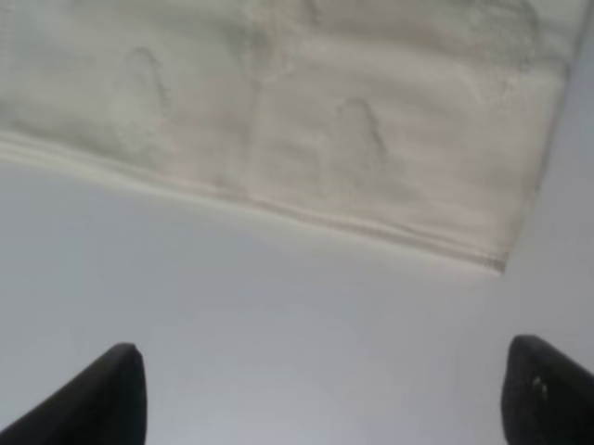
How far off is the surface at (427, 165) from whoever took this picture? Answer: The depth is 23.4cm.
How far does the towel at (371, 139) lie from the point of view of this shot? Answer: The depth is 23.6cm.
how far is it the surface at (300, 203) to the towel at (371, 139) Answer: approx 4.0cm
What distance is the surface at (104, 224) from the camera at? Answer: About 23.8cm from the camera.
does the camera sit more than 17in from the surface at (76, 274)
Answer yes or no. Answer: no
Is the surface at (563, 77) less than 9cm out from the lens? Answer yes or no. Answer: no
